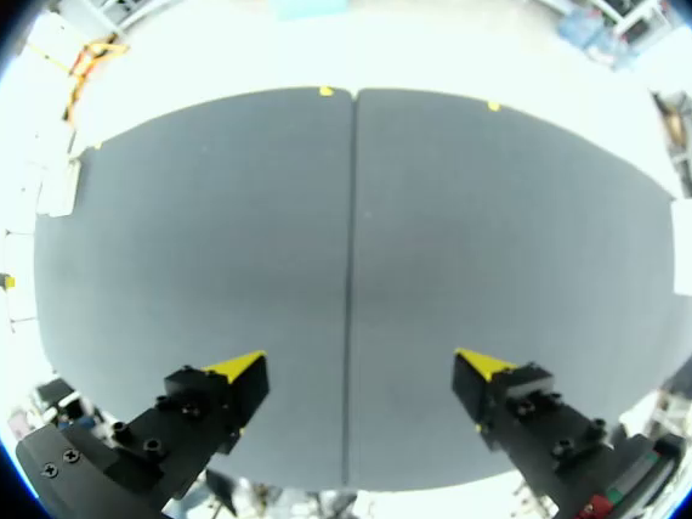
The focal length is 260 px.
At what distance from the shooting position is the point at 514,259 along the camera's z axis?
1.047 feet

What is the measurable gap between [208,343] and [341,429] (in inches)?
9.43

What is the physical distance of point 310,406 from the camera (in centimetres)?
33.1

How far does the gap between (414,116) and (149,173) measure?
45.7cm

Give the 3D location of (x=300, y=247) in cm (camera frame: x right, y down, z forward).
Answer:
(-5.9, -1.6, 33.3)

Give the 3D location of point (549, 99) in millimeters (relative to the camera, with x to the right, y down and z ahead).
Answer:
(396, -319, 314)

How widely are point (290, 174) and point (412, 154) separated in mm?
168

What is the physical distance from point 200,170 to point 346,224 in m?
0.246

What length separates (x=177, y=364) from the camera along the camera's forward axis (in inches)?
13.49

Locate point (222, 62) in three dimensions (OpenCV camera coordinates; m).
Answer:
(-0.239, -0.369, 0.341)

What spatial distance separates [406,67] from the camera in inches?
12.87

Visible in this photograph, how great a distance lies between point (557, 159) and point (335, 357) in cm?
49.2

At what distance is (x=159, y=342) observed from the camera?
34.5 centimetres

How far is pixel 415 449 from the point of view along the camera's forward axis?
32.3 cm

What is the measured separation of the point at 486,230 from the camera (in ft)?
1.055

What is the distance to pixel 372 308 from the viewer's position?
1.076 feet

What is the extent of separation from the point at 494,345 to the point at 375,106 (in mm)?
393

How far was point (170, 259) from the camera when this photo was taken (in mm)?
343
